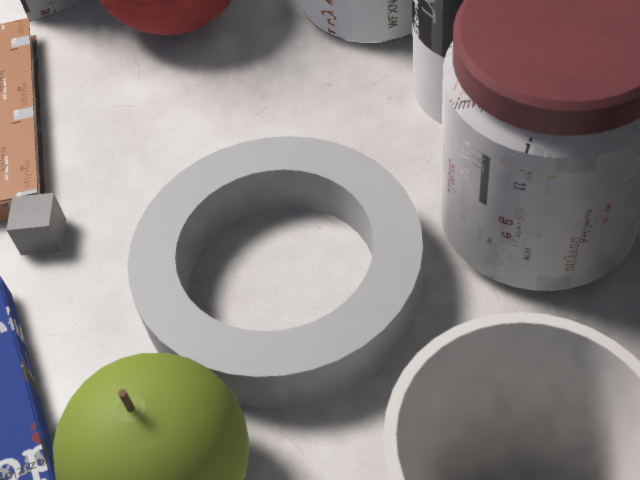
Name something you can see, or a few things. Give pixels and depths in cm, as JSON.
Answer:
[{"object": "cube", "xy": [36, 224], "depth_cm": 38.6}]

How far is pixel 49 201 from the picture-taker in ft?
1.29

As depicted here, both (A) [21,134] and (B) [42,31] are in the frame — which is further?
(B) [42,31]

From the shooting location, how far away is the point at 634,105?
29.0 cm

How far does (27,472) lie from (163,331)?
66 millimetres

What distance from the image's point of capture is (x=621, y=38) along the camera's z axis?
30.1cm

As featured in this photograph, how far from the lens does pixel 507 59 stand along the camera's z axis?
29.9cm

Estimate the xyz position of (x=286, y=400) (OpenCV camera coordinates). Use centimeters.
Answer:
(-1.2, 5.8, 34.2)

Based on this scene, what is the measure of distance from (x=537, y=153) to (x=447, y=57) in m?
0.05

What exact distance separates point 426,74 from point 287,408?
158 mm

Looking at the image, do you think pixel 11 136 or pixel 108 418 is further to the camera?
pixel 11 136

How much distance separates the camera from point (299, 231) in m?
0.39

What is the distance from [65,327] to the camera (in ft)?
1.23

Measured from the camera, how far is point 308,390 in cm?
33.8

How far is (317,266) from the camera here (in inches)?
15.06

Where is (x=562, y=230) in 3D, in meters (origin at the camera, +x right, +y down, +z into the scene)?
(0.084, -0.003, 0.329)

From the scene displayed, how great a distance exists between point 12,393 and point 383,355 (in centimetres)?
13.5

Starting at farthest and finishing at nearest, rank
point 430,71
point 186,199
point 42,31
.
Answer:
1. point 42,31
2. point 430,71
3. point 186,199
